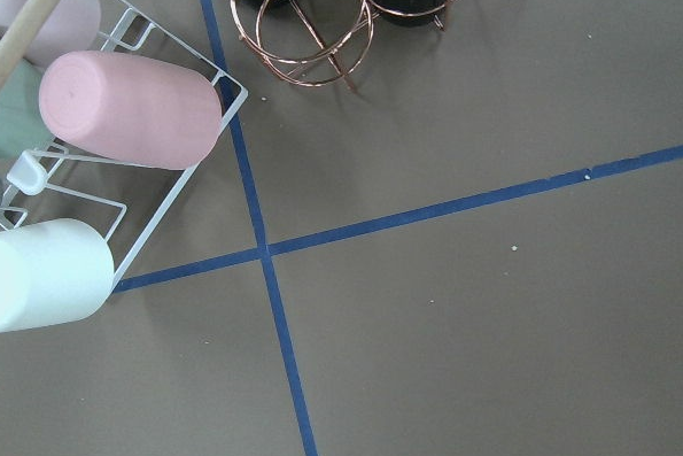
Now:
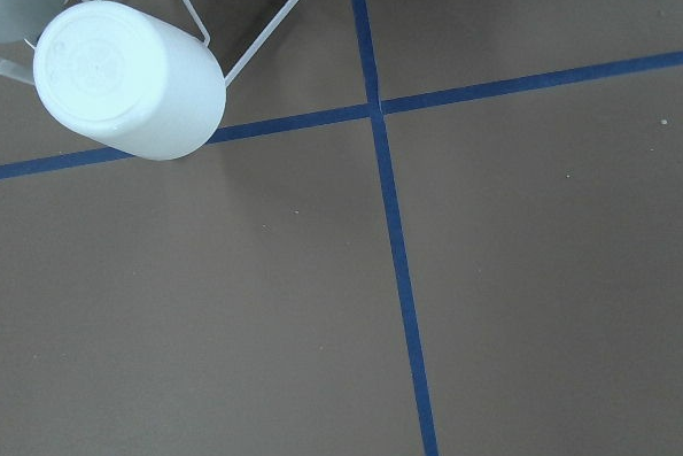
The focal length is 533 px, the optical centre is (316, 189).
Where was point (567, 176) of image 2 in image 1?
[432, 300]
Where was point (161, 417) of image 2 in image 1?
out of view
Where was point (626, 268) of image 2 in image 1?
[494, 381]
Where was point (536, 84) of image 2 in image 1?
[397, 222]
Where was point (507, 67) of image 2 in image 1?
[371, 209]
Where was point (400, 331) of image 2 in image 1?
[299, 444]
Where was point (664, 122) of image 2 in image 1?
[514, 248]
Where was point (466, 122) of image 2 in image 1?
[340, 258]
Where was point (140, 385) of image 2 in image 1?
out of view
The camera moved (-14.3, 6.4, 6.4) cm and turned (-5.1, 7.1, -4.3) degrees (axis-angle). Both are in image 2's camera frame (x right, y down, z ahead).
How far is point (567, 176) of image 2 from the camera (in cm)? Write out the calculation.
In image 1: (432, 300)
Lens distortion: small
With the camera's turn undone = (432, 300) rotated by (5.1, -7.1, 4.3) degrees = (357, 255)
Shift in x = 357 − 567 = -210 px
Pixels from centre = 357 − 316 = 41 px
Depth = (focal length × move right − pixels from centre × move ahead) ÷ shift = (533 × (-14.3) − 41 × 6.4) ÷ (-210) = (-7621.9 − 262.4) ÷ (-210) = -7884.3 ÷ (-210) = 37.5 cm
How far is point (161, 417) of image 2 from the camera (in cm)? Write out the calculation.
In image 1: out of view, so can't triangulate
Depth by eye ≈ 39.1 cm
